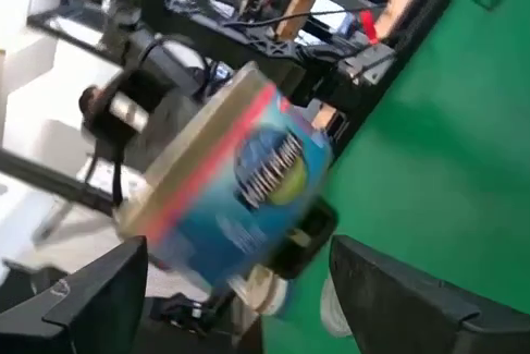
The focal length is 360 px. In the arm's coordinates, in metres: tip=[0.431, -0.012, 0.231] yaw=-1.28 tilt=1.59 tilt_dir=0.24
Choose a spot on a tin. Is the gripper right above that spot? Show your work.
Tin: pixel (242, 179)
Going straight down, the gripper lands at: (248, 253)
Offset right in the image ≈ 0.019 m
Offset up in the image ≈ 0.005 m
Image right, in the arm's axes = (cos(yaw), sin(yaw)) = (cos(-1.28), sin(-1.28)) = (0.287, -0.958)
Image up, in the arm's axes = (-sin(yaw), cos(yaw)) = (0.958, 0.287)
Move = offset right × image right + offset up × image up = 0.019 × (0.287, -0.958) + 0.005 × (0.958, 0.287) = (0.010, -0.017) m
New position = tip + move = (0.431, -0.012) + (0.010, -0.017) = (0.441, -0.029) m
Distance to move = √(0.010² + (-0.017)²) = 0.01972 m
Lined up (within 0.02 m)? 0.01972 < 0.02, so yes
